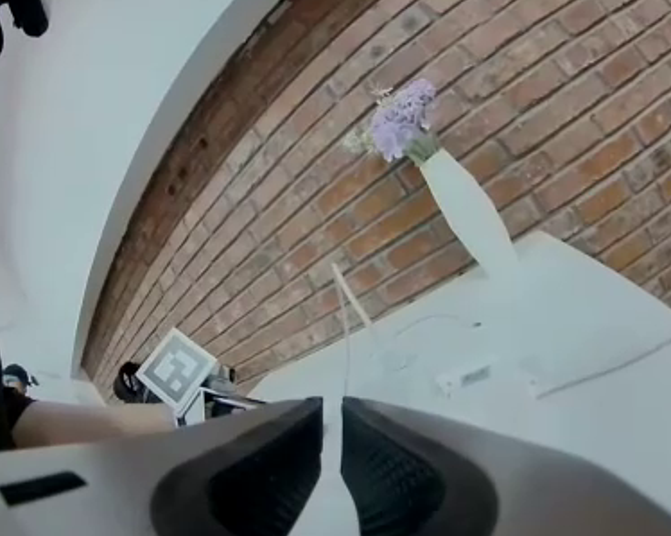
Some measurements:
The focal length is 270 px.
Q1. How far back from the lens is the surface at (x=488, y=95)? I need it in cm. Use a full sentence.
A1. The z-distance from the camera to the surface at (x=488, y=95) is 40.2 cm.

Q2. Compare the depth of the surface at (x=433, y=137) and the surface at (x=467, y=140). Which is farther? Use a full sentence.
A2. Of the surface at (x=433, y=137) and the surface at (x=467, y=140), the more distant from the viewpoint is the surface at (x=467, y=140).

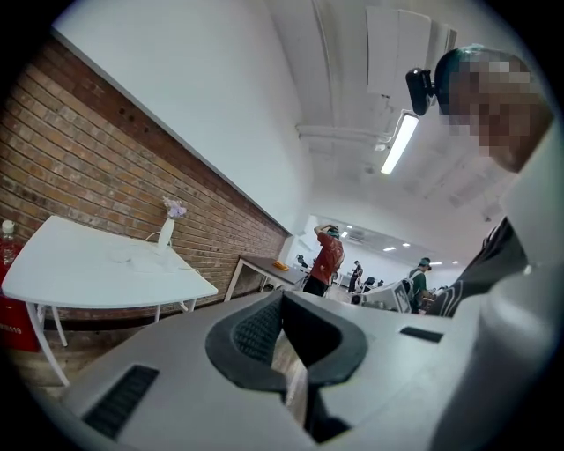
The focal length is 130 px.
Q3. How far back from the lens is the surface at (x=259, y=130)? I need it in cm. Use a full sentence.
A3. The z-distance from the camera to the surface at (x=259, y=130) is 114.3 cm.

Q4. Compare the depth of the surface at (x=307, y=252) and the surface at (x=214, y=225). Which is farther? Use a full sentence.
A4. Of the surface at (x=307, y=252) and the surface at (x=214, y=225), the more distant from the viewpoint is the surface at (x=307, y=252).

